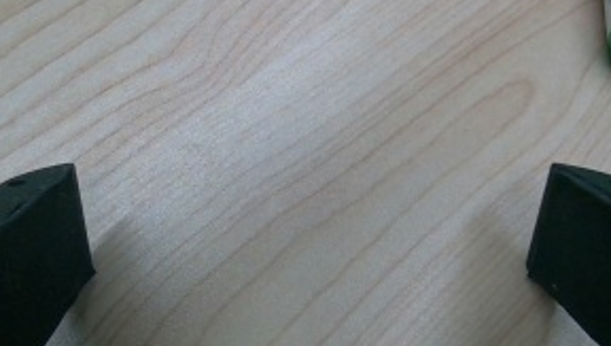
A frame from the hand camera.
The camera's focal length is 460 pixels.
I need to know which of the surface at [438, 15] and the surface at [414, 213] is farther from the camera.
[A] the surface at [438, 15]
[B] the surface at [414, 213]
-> A
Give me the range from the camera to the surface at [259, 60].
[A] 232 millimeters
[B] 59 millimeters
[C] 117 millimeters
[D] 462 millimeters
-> C
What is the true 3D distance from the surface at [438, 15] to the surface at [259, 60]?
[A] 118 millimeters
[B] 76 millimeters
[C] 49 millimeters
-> C
